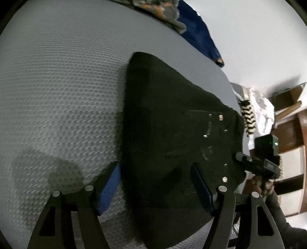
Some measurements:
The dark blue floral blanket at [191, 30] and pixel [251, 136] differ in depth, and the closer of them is the dark blue floral blanket at [191, 30].
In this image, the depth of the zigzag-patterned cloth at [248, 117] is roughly 28 in.
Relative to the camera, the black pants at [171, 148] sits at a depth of 5 in.
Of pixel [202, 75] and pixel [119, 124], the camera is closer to pixel [119, 124].
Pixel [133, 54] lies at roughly 6 in from the camera.
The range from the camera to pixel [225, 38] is 17 in.
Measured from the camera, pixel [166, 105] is 5 in away.
